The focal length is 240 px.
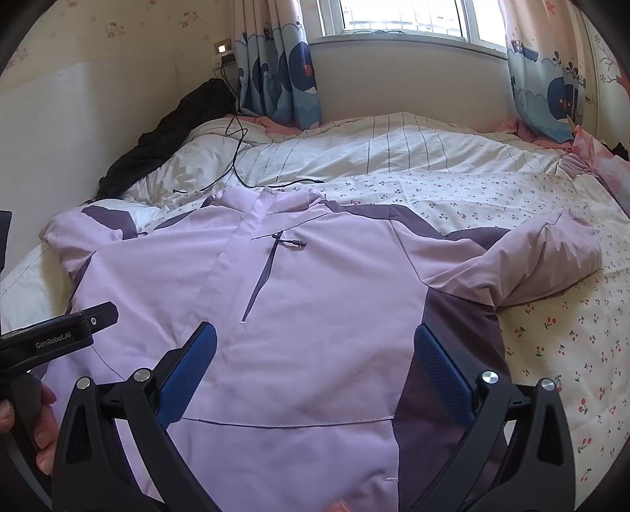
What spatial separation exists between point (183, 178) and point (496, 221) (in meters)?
0.787

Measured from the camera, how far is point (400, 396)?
5.46 inches

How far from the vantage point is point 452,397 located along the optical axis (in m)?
0.065

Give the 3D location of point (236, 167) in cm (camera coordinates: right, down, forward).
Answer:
(-23.4, -27.5, 68.5)

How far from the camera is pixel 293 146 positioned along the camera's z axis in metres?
0.704

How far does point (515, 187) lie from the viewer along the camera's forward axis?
0.406 metres

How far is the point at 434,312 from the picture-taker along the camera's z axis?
179 mm

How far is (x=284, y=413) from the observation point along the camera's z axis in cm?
14.2

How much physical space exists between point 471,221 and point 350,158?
1.184 ft

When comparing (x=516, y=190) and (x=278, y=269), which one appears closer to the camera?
(x=278, y=269)

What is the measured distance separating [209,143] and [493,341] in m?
0.858

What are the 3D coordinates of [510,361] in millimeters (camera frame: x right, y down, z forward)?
(179, 95, 151)

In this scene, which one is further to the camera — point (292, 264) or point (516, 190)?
point (516, 190)

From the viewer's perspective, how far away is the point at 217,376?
0.176m

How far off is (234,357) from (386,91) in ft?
3.376

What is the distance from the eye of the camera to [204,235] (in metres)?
0.330

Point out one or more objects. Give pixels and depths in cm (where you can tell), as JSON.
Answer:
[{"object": "black cable", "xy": [236, 158]}, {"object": "lilac jacket", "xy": [323, 299], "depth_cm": 22.7}, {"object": "black garment", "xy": [173, 130], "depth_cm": 69.9}, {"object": "striped duvet", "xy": [414, 146], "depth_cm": 58.0}]

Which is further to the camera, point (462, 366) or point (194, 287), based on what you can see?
point (194, 287)
